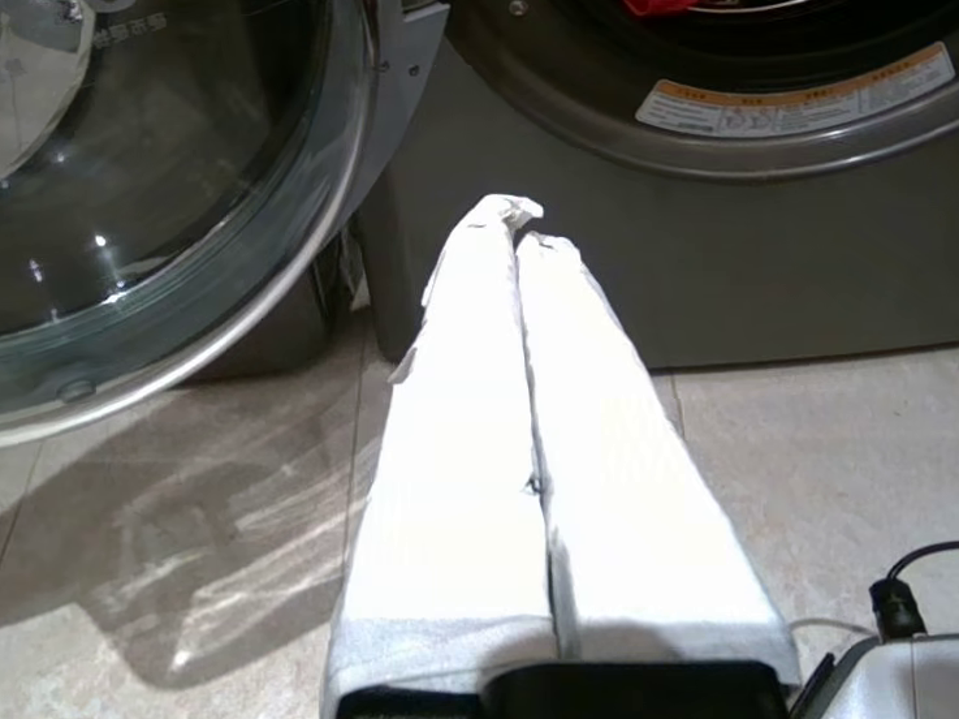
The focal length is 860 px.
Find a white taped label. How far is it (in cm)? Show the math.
Location: (686, 110)
Edges: (637, 119), (953, 77)
Size in the image = √((953 - 637)² + (119 - 77)²) = 319 px
Physical size ≈ 23.5 cm
Distance = focal length × physical size / size in the image = 860 × 23.5 / 319 = 63.4 cm
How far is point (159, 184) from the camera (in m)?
0.479
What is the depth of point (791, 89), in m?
0.652
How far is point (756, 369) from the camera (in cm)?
88.0
